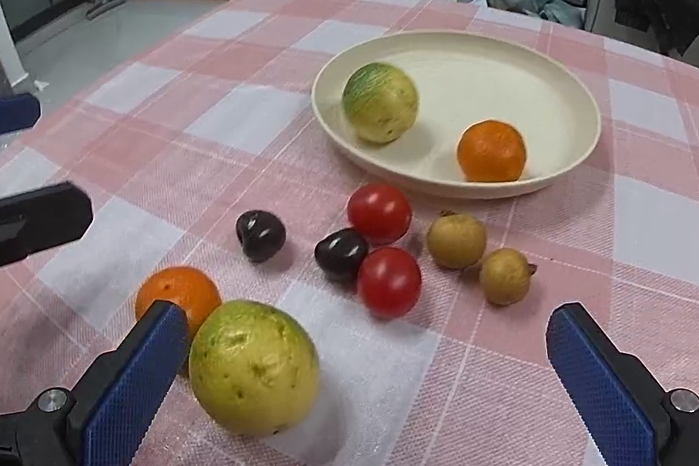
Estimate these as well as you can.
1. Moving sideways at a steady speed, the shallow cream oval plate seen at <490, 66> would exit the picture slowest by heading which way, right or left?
left
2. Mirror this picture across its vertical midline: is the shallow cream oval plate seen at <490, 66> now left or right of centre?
left
